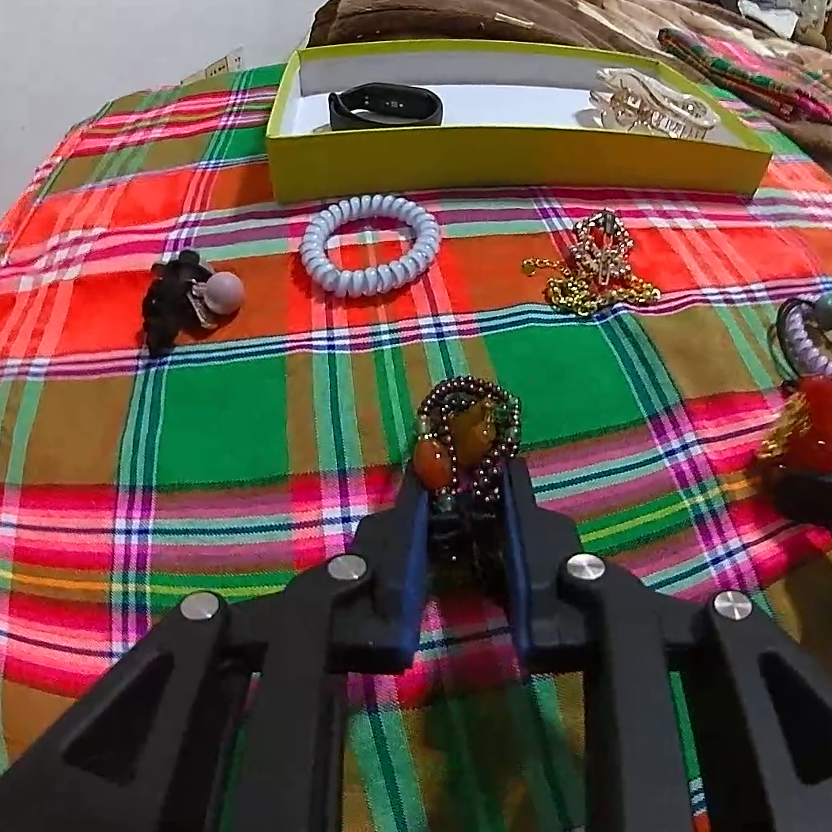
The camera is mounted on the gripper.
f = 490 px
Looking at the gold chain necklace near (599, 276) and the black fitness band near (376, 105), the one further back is the black fitness band.
